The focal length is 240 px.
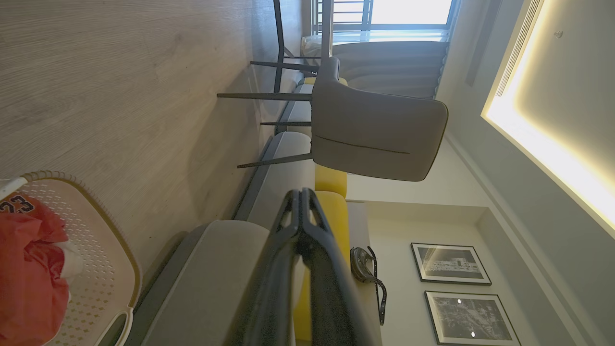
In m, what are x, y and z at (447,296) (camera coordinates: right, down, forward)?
(1.407, 1.318, 2.280)

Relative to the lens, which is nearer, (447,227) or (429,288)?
(429,288)

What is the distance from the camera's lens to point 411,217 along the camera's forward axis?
9.366 ft

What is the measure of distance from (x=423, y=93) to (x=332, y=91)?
3146 millimetres

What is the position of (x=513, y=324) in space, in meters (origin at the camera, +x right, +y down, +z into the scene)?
(1.926, 1.491, 2.049)

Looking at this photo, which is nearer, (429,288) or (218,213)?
(218,213)

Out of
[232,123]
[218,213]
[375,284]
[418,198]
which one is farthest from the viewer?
[418,198]

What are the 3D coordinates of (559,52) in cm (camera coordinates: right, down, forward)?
(224.5, -98.9, 194.1)

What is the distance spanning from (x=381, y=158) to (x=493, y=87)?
2541 mm

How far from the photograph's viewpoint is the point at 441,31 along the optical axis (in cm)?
328.7

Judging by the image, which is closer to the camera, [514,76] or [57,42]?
[57,42]

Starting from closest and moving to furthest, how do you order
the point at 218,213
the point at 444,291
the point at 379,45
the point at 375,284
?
1. the point at 218,213
2. the point at 375,284
3. the point at 444,291
4. the point at 379,45

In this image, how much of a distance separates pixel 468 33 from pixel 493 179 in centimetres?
192.8

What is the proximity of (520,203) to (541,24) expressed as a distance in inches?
71.16

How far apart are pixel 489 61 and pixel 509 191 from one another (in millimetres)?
1621

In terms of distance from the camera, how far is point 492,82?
2.82 metres

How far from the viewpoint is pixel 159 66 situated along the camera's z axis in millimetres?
673

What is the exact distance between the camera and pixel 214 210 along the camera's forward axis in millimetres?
1015

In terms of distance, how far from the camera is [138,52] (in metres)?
0.60

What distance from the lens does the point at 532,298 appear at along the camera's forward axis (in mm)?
2043

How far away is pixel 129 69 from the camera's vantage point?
569mm

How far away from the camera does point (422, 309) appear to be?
2.19 meters

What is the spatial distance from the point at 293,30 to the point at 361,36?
1237 millimetres
